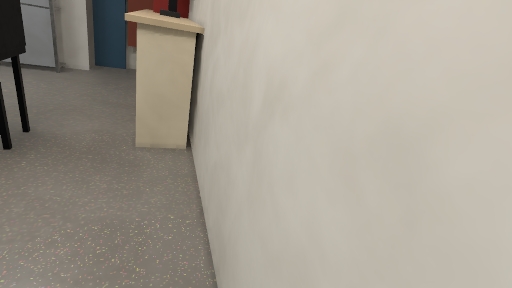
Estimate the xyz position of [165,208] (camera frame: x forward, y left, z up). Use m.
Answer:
(1.642, 0.536, -0.382)

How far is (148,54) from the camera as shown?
1.996m

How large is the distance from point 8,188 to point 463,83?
2.067 metres

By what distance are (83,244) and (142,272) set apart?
333 millimetres

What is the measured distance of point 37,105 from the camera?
2.656 meters

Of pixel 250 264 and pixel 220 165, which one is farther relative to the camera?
pixel 220 165

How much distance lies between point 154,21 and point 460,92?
199.1cm

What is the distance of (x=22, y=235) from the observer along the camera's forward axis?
1.289 metres

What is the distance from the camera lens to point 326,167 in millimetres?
480

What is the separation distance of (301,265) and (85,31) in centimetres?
461.3

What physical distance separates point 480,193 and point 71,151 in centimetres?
235.4

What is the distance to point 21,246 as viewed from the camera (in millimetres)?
1235

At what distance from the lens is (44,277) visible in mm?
1125

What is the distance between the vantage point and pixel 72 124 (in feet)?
7.952

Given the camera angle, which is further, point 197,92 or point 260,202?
point 197,92

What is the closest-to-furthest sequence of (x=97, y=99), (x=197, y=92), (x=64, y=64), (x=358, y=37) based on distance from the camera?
(x=358, y=37) < (x=197, y=92) < (x=97, y=99) < (x=64, y=64)

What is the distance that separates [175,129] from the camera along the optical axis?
7.524 feet

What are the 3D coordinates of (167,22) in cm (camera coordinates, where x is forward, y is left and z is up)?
(189.9, 60.6, 83.2)

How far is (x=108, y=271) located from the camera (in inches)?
47.30

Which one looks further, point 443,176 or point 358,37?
point 358,37

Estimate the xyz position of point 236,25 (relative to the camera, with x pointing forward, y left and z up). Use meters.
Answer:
(1.119, 0.079, 0.478)

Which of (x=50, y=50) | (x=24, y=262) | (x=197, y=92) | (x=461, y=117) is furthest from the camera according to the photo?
(x=50, y=50)

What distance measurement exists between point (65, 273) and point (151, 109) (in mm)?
1296
